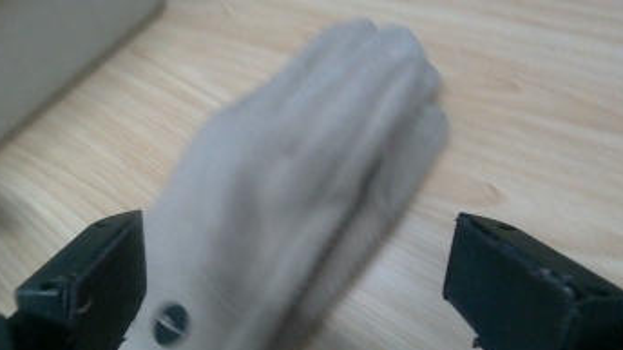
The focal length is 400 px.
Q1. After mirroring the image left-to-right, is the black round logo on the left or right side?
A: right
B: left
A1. A

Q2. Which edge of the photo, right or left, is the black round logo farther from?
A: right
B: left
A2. A

